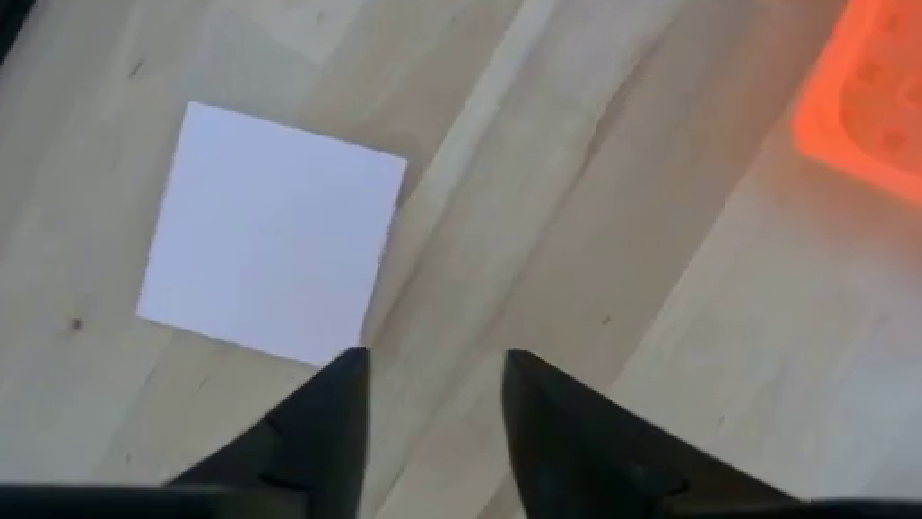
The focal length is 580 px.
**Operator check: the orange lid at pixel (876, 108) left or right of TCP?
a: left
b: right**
b

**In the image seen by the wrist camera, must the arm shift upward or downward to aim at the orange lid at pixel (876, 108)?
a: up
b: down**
a

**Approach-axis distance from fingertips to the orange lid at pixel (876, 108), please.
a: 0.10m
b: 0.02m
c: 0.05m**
a

